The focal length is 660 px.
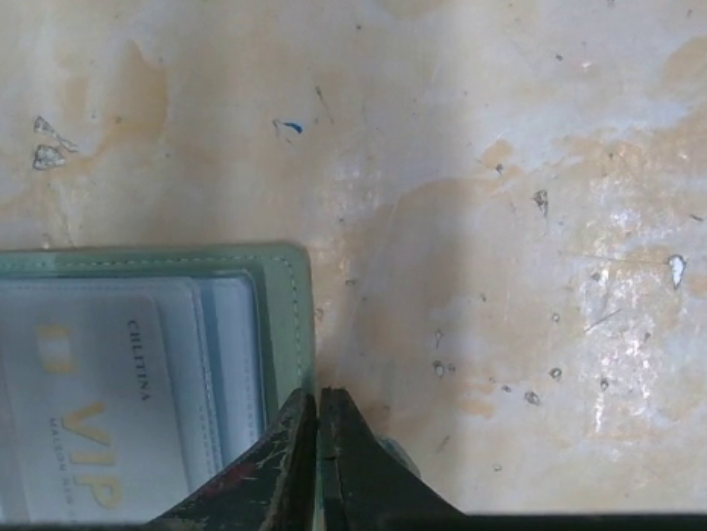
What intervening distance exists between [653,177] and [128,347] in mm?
120

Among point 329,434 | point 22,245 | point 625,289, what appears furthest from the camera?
point 22,245

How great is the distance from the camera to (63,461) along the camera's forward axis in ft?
0.533

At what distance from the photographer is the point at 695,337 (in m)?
0.135

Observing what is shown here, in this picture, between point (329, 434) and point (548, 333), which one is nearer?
point (329, 434)

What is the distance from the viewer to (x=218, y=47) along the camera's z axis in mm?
141

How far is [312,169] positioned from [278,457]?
6.6cm

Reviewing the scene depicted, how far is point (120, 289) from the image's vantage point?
0.152 m

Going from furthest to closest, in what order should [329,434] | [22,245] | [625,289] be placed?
[22,245]
[625,289]
[329,434]

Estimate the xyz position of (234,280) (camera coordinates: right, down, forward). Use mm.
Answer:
(-27, 4, 147)

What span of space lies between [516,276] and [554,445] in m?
0.039

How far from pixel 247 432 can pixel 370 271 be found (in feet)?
0.159

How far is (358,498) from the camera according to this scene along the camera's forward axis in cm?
8.2

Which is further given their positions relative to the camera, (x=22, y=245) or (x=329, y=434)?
(x=22, y=245)

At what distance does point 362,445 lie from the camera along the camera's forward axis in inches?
4.10

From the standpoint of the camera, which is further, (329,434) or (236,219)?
(236,219)

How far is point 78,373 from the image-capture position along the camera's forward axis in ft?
0.515

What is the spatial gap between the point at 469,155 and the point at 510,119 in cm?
1.1

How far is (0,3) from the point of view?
0.481 feet

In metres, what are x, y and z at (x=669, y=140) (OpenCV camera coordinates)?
(0.061, -0.024, 0.130)

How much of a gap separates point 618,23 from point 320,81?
0.191 ft

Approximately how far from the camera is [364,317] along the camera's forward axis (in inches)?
5.75

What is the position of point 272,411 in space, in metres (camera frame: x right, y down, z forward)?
(-0.019, 0.034, 0.152)
